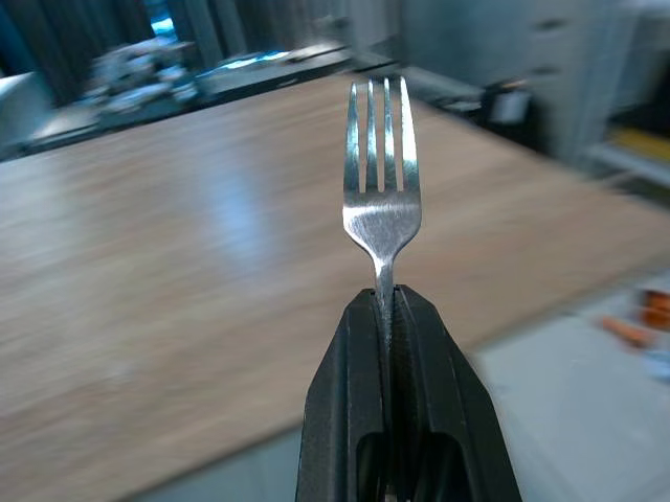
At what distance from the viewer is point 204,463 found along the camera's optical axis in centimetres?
19.9

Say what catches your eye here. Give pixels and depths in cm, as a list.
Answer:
- fork [381,218]: 12.2 cm

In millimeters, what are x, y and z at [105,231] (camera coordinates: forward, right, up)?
(412, -227, 12)

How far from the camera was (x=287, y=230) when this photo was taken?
0.363 meters

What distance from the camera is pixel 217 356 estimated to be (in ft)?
0.832

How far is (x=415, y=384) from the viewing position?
0.072 m

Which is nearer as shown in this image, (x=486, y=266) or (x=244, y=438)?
(x=244, y=438)

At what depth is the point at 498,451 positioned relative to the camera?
0.064 metres

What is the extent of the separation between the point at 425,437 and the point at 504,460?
1.2cm

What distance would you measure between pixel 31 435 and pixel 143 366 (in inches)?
2.45

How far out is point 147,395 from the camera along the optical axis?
9.29 inches

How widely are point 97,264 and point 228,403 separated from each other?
0.215 meters

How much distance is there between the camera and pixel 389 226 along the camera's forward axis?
12.0cm

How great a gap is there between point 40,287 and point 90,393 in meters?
0.155

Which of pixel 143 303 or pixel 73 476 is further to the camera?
pixel 143 303

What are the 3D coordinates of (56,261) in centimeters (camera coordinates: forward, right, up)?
(37.8, -25.3, -1.7)

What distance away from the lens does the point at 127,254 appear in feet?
1.213
